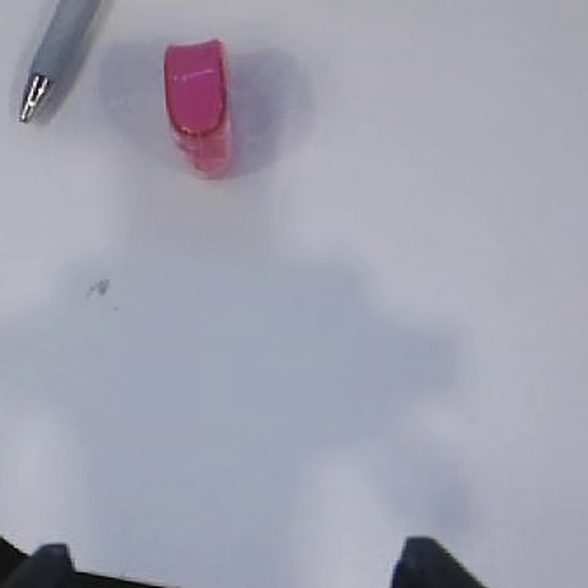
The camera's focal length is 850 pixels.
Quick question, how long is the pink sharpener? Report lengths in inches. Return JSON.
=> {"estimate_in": 1.6}
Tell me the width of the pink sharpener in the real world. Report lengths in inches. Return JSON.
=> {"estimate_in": 0.7}
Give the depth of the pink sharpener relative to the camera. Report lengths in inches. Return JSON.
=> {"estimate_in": 10.3}
